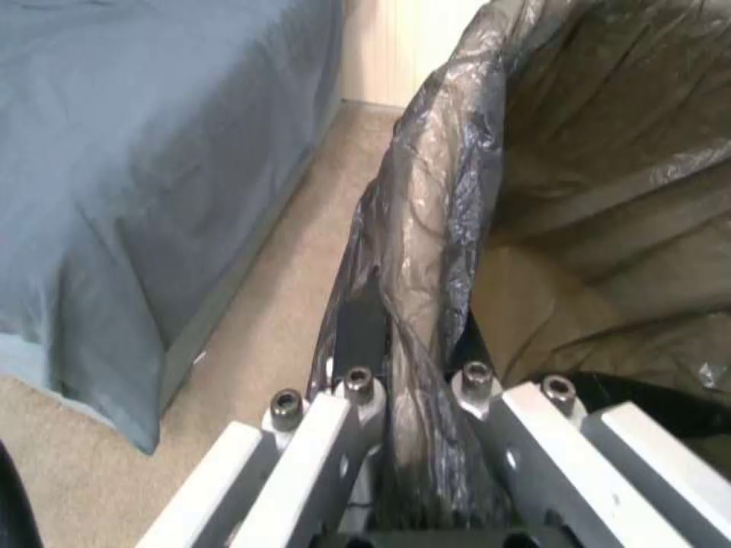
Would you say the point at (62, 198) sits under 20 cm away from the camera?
no
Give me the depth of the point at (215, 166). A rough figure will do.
Roughly 51 cm.
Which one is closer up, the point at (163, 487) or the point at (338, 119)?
The point at (163, 487) is closest.
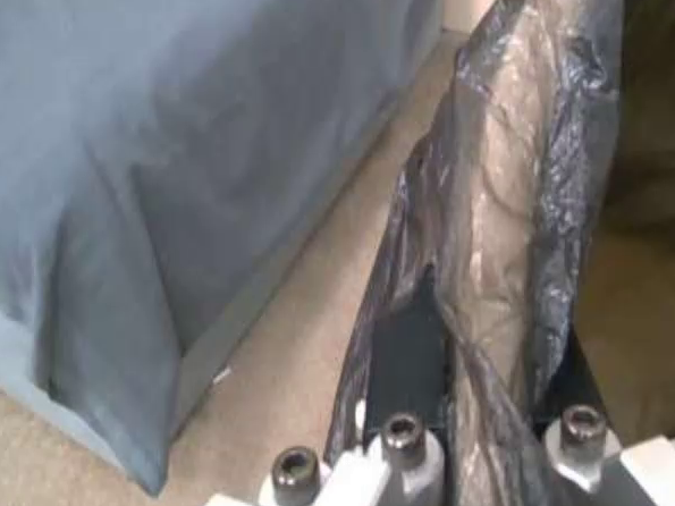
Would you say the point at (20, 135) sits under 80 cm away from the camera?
yes
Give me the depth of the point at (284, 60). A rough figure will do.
Roughly 57 cm.
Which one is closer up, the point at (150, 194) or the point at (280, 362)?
The point at (150, 194) is closest.
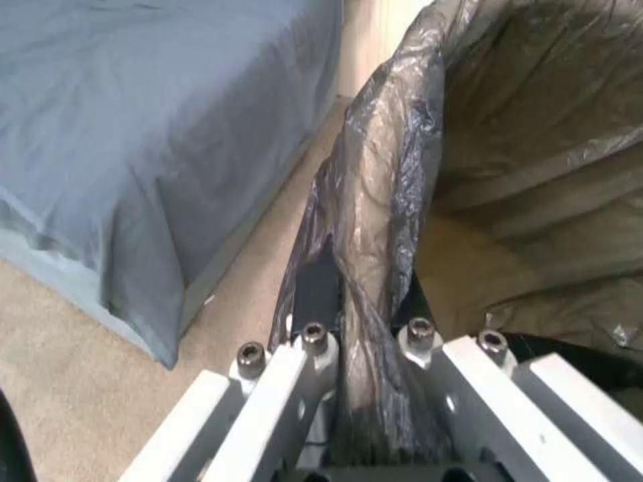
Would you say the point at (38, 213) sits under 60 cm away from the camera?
yes
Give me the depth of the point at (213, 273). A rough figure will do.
Roughly 64 cm.
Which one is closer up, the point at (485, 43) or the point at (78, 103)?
The point at (485, 43) is closest.
